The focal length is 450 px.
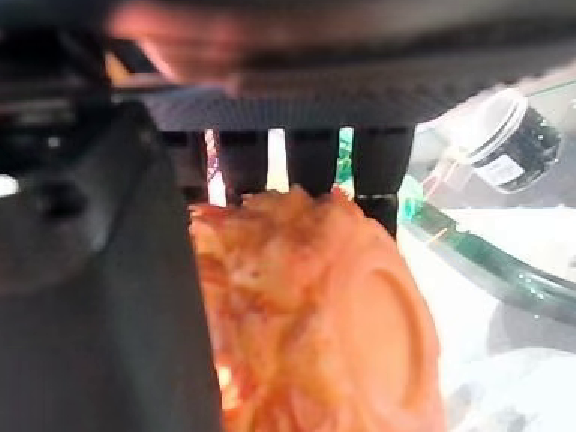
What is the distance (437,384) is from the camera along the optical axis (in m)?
0.105

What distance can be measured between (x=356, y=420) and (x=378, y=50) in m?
0.069

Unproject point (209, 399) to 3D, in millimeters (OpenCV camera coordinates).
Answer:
(-13, 30, 70)

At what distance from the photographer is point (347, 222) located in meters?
0.104

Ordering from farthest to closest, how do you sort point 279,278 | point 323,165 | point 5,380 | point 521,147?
point 521,147
point 323,165
point 279,278
point 5,380

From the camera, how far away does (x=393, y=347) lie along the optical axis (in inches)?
4.04

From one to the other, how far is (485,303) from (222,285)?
332 mm

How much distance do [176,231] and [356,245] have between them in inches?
2.02

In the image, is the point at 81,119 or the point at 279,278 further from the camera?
the point at 279,278

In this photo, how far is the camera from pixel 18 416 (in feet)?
0.165

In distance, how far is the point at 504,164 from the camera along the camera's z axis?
390 millimetres

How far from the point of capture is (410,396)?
10.0cm

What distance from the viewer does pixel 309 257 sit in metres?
0.097

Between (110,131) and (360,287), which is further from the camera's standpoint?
(360,287)

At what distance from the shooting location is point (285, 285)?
94mm

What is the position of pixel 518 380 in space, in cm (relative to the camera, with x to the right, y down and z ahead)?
(15.7, 11.3, 30.9)

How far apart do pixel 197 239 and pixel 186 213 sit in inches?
1.37

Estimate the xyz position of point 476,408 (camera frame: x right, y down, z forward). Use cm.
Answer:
(13.2, 13.5, 31.3)

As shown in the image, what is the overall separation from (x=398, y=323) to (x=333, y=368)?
2.5 centimetres

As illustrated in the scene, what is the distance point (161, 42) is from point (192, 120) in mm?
24

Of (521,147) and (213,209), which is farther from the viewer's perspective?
(521,147)

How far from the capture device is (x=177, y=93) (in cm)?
6.1

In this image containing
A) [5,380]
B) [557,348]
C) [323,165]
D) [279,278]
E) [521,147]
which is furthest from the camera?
[521,147]
